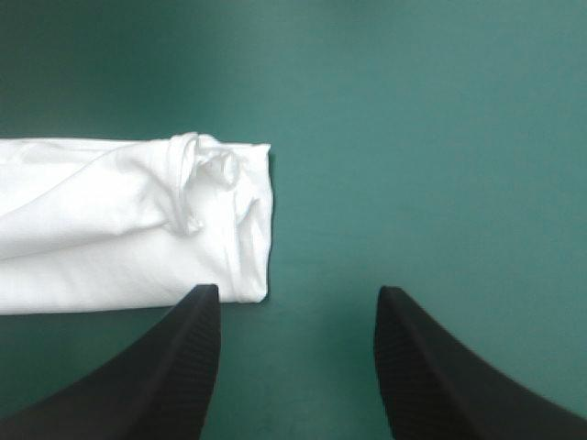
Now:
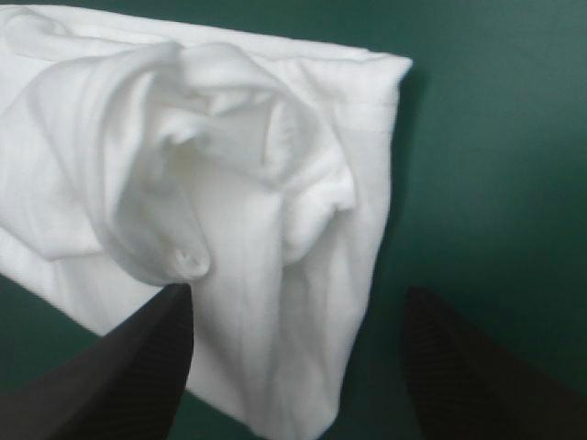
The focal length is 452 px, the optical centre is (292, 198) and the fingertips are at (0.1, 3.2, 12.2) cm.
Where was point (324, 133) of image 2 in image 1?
[242, 172]
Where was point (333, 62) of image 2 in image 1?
[239, 149]
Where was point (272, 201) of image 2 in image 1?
[229, 195]
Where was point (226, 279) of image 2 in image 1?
[212, 230]
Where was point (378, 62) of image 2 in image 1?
[257, 146]
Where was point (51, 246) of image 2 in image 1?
[127, 223]
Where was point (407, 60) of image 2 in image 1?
[268, 144]
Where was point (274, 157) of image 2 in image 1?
[228, 177]
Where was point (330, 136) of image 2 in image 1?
[244, 174]
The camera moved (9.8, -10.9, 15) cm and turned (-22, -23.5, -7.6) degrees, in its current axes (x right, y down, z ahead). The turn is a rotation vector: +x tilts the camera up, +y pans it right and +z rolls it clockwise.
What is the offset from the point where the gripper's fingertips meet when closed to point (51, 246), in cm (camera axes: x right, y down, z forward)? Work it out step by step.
Match in image 1: (127, 223)
Lens distortion: small
Corrected for the turn = (127, 223) rotated by (22, 23.5, 7.6) degrees = (327, 36)
Shift in x = 327 - 51 = 276 px
Pixels from centre = 327 - 292 = 35 px
Depth = (focal length * move right - pixels from centre * move ahead) / shift = (452 * 9.8 - 35 * 15) / 276 = (4429.6 - 525) / 276 = 3904.6 / 276 = 14.1 cm
Right of the camera = (x - centre x) * depth / focal length = (51 - 292) * 14.1 / 452 = -7.5 cm
Down from the camera = (y - centre y) * depth / focal length = (246 - 198) * 14.1 / 452 = 1.5 cm
From the fingertips = (right, down, depth) - fingertips = (-7.5, 1.5, 14.1) - (0.1, 3.2, 12.2) = (-7.6, -1.7, 1.9) cm
Between the fingers? no
